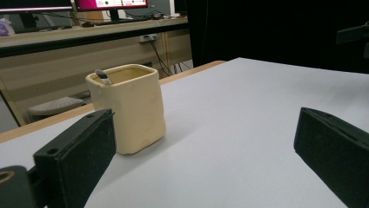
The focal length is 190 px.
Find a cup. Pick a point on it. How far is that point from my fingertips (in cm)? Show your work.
Where the fingertips would meet: at (201, 116), depth ≈ 11.4 cm
Cup: at (128, 107), depth ≈ 23.8 cm
Ahead = object depth - fingertip depth = 23.8 - 11.4 = 12.4 cm
Right of the fingertips ≈ -8.1 cm
Down from the fingertips ≈ -0.3 cm
Straight-line distance = sqrt(ahead^2 + right^2 + down^2) = sqrt(12.4^2 + (-8.1)^2 + (-0.3)^2) = 14.8 cm
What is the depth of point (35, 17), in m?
1.609
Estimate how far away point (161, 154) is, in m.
0.271
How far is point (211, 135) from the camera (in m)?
0.302
